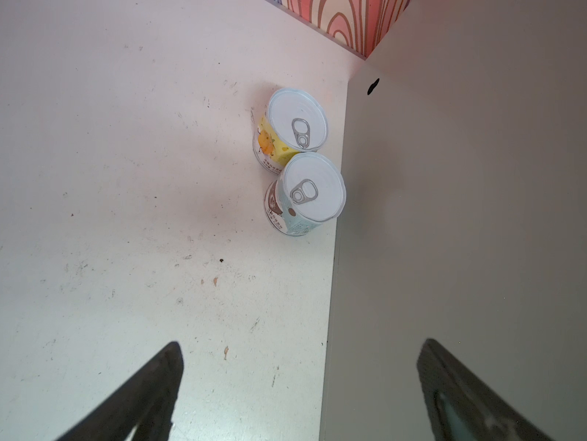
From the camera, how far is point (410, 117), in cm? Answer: Somewhere near 25.1 centimetres.
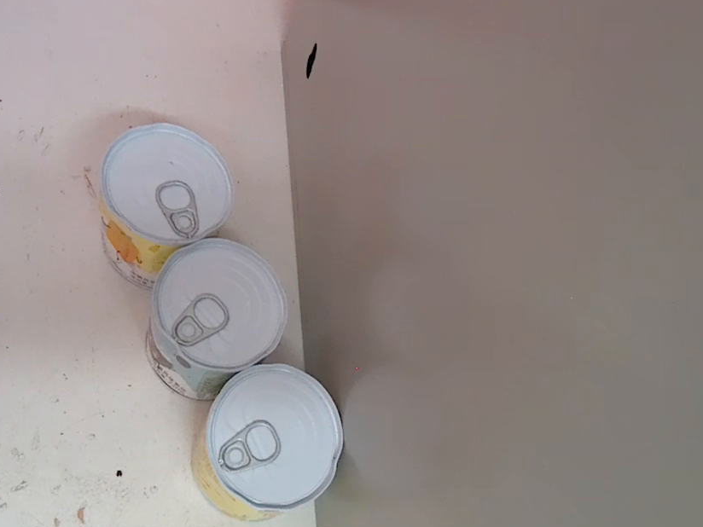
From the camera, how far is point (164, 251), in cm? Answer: Somewhere near 32.9 centimetres.
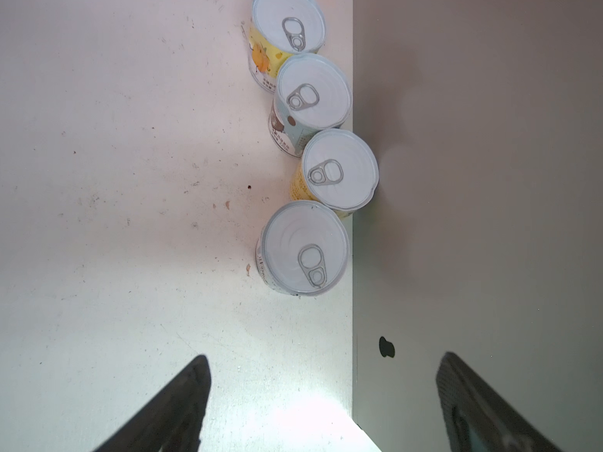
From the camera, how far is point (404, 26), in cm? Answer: Somewhere near 22.3 centimetres.
